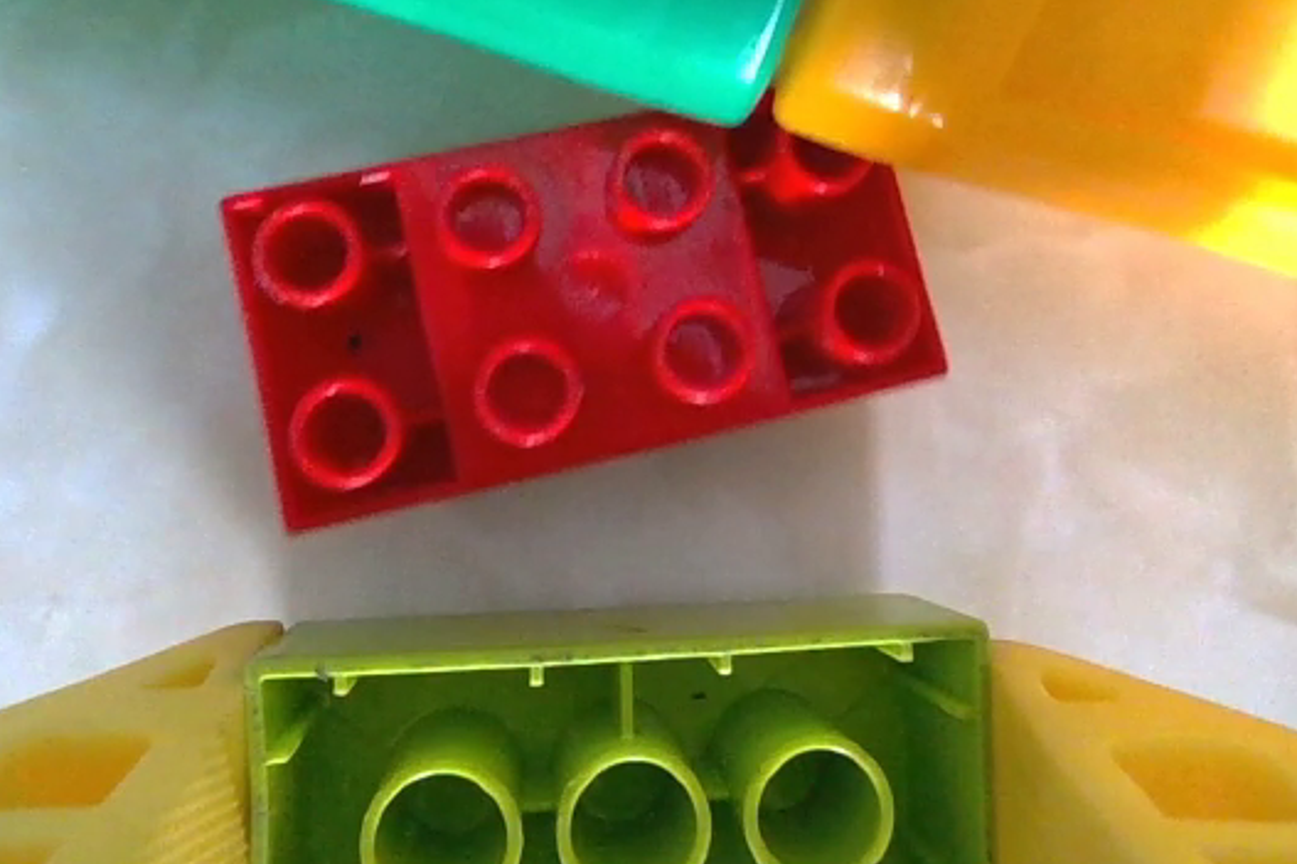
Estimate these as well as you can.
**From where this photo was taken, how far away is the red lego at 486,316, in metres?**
Roughly 0.088 m.

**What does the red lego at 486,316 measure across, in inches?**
Roughly 1.2 in.

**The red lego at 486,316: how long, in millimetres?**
Roughly 62 mm.

